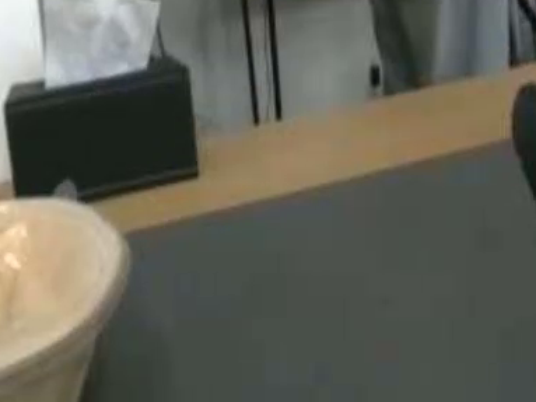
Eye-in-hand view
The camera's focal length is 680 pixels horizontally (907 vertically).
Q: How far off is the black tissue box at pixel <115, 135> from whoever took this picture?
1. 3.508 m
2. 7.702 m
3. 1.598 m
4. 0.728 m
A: 4
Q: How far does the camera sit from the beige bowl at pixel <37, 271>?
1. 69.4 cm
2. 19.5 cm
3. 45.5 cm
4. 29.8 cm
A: 3
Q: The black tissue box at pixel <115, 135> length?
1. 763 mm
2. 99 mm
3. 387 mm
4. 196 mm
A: 4
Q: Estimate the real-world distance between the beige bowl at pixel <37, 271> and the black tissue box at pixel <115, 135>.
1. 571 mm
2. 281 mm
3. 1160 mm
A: 2
